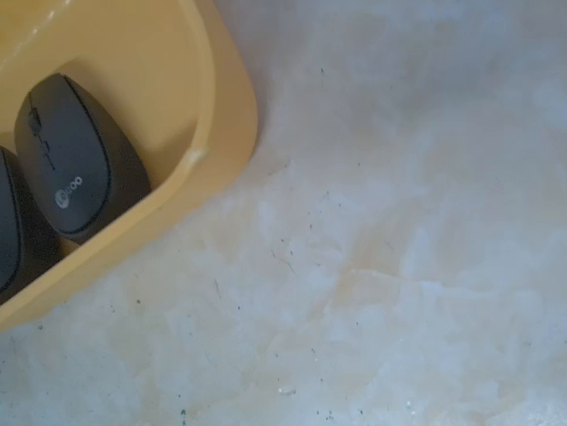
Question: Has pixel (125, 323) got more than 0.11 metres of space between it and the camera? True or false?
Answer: True

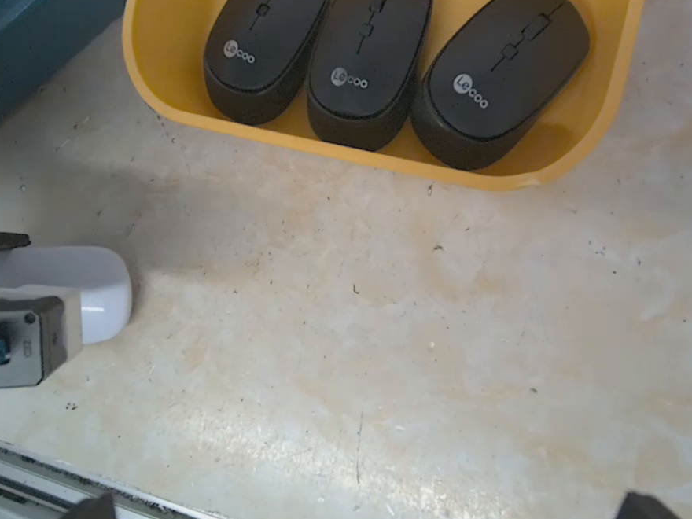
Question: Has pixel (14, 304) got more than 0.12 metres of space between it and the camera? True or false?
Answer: True

